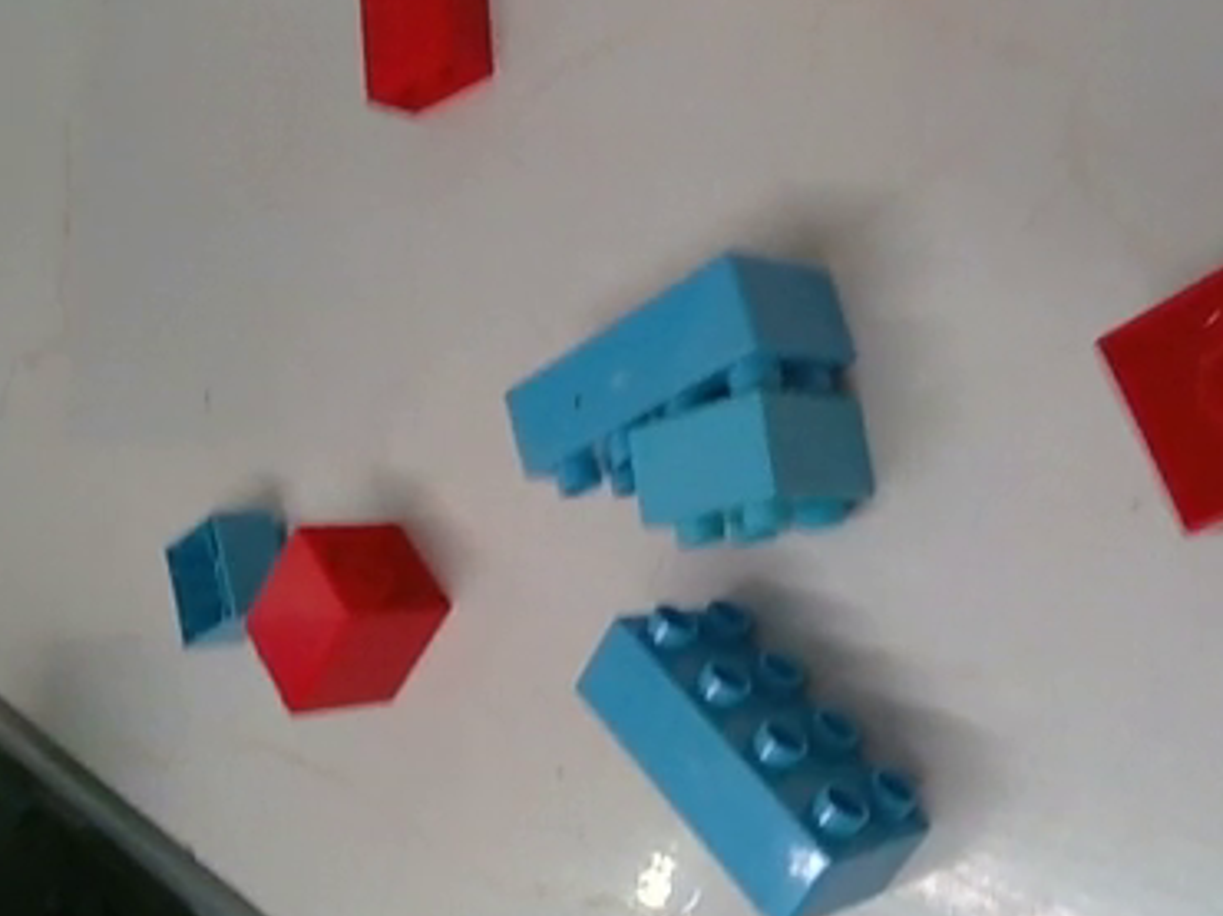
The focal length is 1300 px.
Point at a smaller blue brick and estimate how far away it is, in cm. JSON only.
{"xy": [226, 557], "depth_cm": 36.6}
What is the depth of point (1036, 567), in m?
0.222
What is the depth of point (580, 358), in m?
0.253
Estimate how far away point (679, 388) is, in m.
0.235
